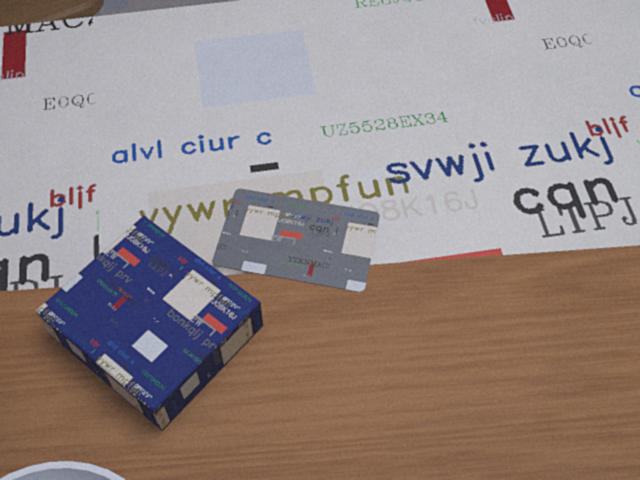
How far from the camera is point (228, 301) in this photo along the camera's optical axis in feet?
1.397

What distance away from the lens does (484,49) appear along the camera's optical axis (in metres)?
0.563

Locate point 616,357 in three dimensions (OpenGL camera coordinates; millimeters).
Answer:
(153, -61, -440)

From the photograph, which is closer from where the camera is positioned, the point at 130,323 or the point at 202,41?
the point at 130,323

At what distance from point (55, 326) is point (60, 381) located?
0.107ft

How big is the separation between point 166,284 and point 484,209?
0.188 meters

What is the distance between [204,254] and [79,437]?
0.391 feet

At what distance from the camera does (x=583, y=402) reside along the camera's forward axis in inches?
16.78

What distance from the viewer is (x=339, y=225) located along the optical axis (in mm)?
483

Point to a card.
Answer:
[297,239]

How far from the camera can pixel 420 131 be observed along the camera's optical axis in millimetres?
524

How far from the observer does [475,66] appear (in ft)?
1.819

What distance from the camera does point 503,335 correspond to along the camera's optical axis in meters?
0.447

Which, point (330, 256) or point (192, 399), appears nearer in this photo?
point (192, 399)

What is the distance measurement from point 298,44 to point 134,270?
0.211 meters

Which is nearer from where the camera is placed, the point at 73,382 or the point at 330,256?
the point at 73,382

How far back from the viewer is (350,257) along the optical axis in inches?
18.57

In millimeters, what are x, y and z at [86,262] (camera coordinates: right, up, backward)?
(-130, -13, -473)
